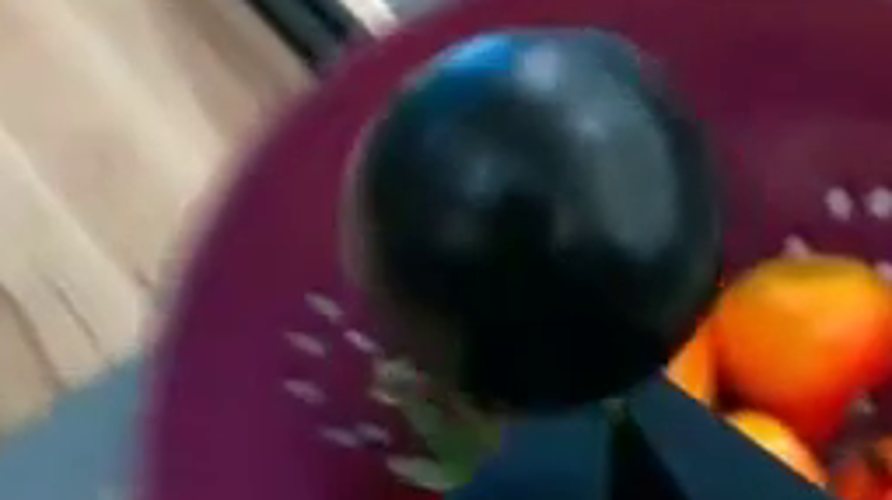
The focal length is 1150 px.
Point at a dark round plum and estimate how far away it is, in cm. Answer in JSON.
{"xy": [533, 204], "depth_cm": 7.1}
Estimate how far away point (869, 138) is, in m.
0.19
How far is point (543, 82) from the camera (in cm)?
7.3
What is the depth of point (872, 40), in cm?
17.9
